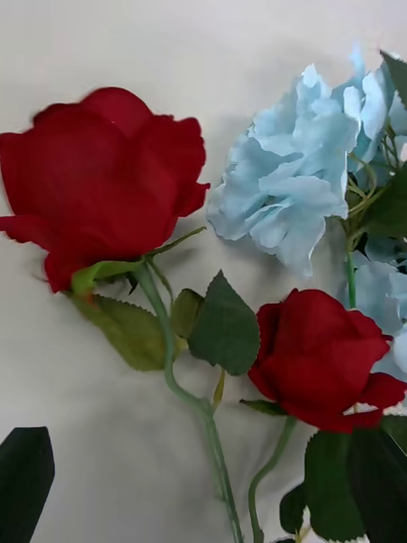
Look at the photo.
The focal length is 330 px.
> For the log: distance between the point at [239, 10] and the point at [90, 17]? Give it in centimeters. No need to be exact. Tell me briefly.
That's roughly 10 cm.
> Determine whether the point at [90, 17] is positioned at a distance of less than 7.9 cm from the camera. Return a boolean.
False
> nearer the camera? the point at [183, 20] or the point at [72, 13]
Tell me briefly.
Looks like the point at [72, 13].
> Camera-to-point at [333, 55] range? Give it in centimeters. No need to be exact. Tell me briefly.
26 cm.
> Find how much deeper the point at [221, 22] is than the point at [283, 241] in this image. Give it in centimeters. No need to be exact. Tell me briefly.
Just about 4 cm.
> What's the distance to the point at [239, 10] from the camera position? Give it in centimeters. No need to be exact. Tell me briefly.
I'd estimate 22 cm.
